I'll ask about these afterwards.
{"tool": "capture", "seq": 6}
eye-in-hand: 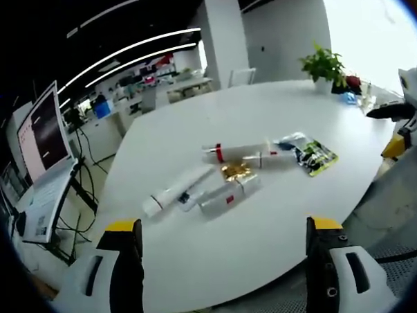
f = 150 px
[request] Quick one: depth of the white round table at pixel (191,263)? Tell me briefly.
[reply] About 17.8 centimeters from the camera.
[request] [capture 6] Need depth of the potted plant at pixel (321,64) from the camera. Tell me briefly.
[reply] It's about 60.2 centimeters away.
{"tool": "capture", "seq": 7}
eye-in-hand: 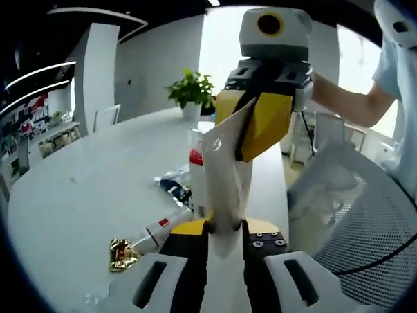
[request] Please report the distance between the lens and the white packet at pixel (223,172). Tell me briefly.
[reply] That's 7.6 centimeters.
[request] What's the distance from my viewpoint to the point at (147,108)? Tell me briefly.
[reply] 258.0 centimeters, roughly.
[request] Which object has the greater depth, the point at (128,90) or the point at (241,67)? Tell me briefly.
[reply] The point at (128,90).
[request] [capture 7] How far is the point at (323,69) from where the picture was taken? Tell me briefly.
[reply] Somewhere near 143.7 centimeters.
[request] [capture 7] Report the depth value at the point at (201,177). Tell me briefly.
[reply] 19.5 centimeters from the camera.
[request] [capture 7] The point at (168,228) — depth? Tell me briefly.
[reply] It's about 20.0 centimeters away.
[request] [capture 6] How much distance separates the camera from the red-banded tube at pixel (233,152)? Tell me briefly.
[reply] Maybe 34.1 centimeters.
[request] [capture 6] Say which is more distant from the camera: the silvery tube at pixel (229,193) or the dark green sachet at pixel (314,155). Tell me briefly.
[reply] The dark green sachet is the more distant one.
